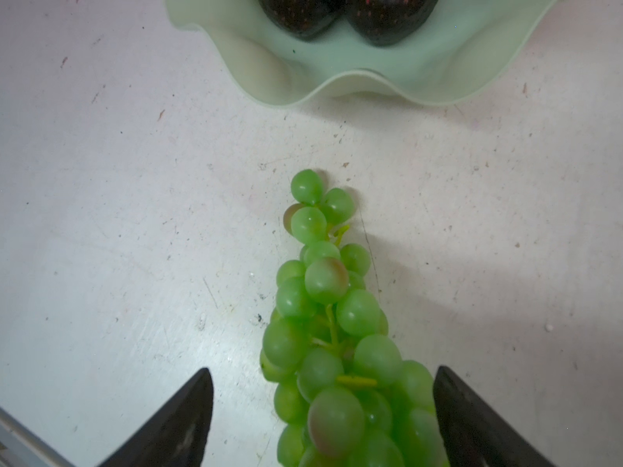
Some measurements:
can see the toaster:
No.
distance from camera to the spot at pixel (x=34, y=328) (centimetres):
19.0
the grapes seen at (x=324, y=308) z distance from camera (centimetres):
10.9
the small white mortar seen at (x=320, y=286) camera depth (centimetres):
No small white mortar visible.
